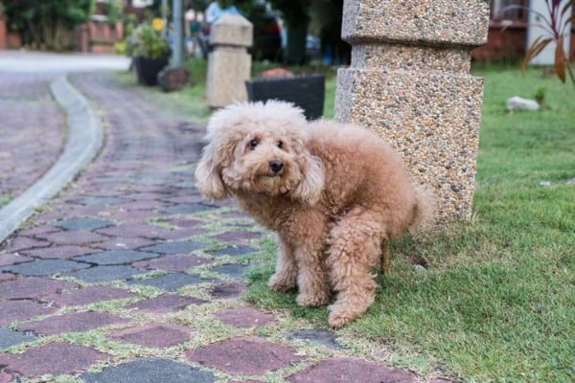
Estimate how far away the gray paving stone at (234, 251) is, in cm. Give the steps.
Endpoints: (206, 251), (255, 250)
Actual span ≈ 31.6 cm
Span in the image = sqrt((255 - 206)^2 + (251 - 250)^2) = 49 px
Focal length ≈ 680 px
Distance from the camera = focal length * actual span / span in the image = 680 * 31.6 / 49 = 438.5 cm
